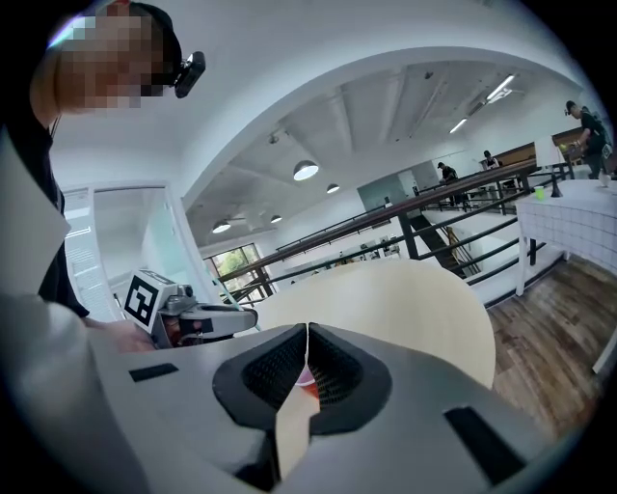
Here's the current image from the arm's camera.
Depth-wise, the surface at (326, 188) exceeds the surface at (250, 183) by 1.93m.
The surface at (285, 262) lies at roughly 7.39m from the camera.
Measured from the camera, the surface at (187, 291) is 0.21m away.
A straight line from the surface at (316, 170) to the surface at (250, 183) would be 2.74m long.
Along the camera's viewing axis, the surface at (316, 170) is 2.56m out.
